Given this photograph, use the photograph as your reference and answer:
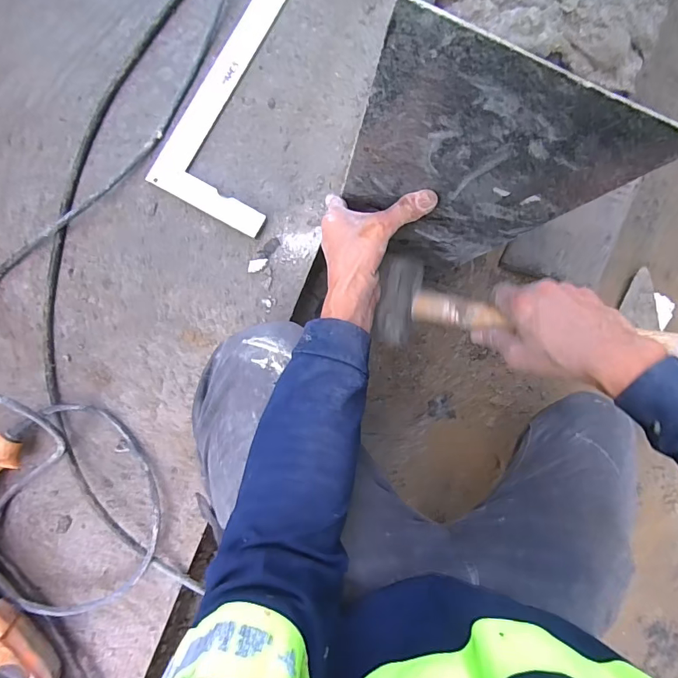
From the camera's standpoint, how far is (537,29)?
8.49 inches

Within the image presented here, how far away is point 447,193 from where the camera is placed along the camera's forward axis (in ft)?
1.221

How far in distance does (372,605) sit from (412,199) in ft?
1.186

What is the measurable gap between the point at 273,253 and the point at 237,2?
1.191ft

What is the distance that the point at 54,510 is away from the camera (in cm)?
56.8

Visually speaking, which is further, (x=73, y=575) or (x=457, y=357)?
(x=457, y=357)

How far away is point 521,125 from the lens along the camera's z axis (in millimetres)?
251

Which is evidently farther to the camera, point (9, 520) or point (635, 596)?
point (635, 596)

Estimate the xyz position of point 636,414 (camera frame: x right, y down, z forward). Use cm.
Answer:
(23.6, 6.0, 33.2)

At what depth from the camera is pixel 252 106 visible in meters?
0.603

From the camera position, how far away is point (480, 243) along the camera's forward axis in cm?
45.4

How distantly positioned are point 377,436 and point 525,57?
0.628 m

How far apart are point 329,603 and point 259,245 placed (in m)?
0.442

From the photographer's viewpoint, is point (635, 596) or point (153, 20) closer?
point (153, 20)

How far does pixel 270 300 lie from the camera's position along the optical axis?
1.958 feet

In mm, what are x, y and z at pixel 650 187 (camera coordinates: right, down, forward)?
(611, -298, 816)

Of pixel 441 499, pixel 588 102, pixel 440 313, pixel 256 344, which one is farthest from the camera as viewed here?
pixel 441 499

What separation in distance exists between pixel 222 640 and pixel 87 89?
0.671 meters

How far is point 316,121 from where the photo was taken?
0.604 m

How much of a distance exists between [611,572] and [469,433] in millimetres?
319

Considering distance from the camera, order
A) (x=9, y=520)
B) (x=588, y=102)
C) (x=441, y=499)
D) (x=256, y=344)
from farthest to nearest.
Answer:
(x=441, y=499), (x=9, y=520), (x=256, y=344), (x=588, y=102)

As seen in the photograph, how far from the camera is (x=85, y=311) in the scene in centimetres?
57.9

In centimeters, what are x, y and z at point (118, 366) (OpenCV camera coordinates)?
(-29.8, 3.7, 57.9)
